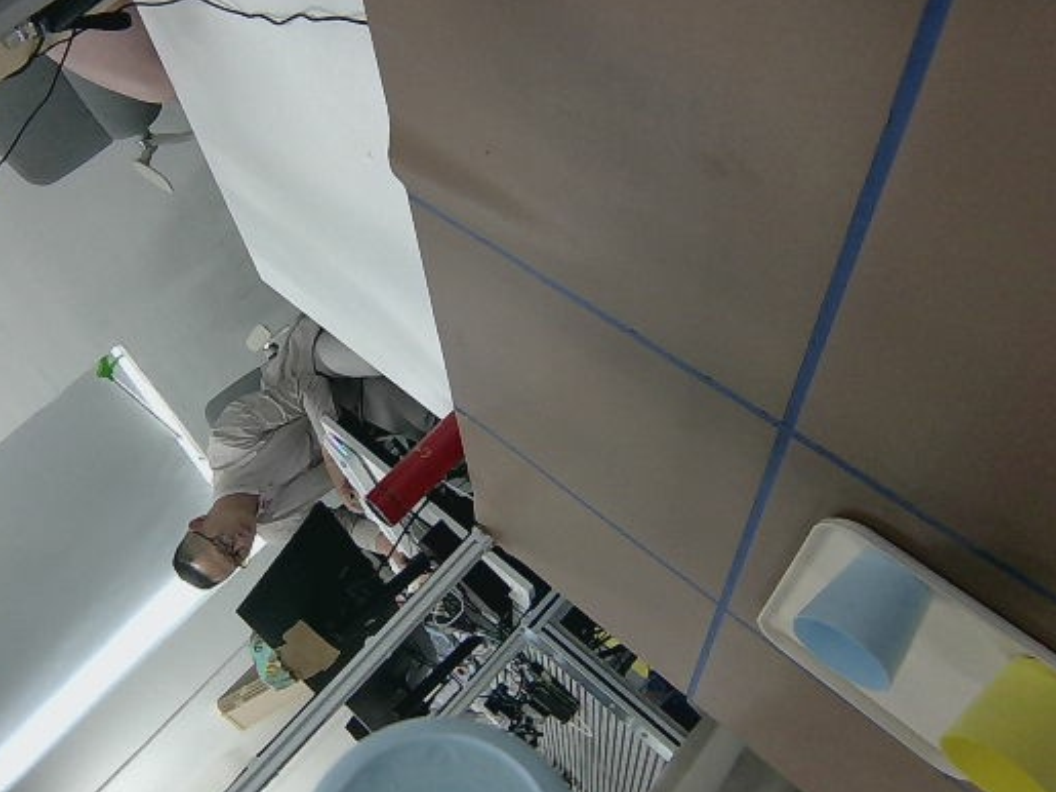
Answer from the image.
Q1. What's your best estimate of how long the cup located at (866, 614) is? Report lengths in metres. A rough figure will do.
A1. ~0.10 m

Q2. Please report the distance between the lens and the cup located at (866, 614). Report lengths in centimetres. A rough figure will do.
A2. ~68 cm

